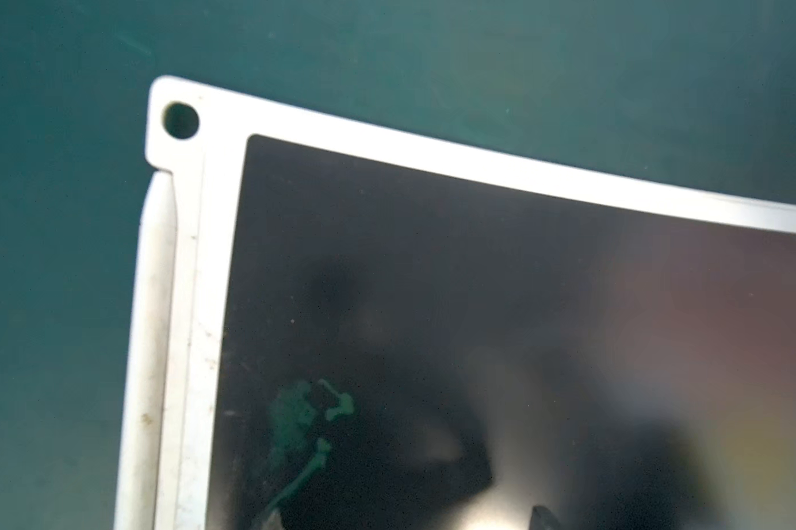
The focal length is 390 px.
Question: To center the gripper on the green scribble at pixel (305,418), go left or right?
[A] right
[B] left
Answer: [B] left

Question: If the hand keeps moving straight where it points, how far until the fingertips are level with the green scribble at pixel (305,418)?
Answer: 0.013 m

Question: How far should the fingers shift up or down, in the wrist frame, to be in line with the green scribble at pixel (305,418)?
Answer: 0.017 m up

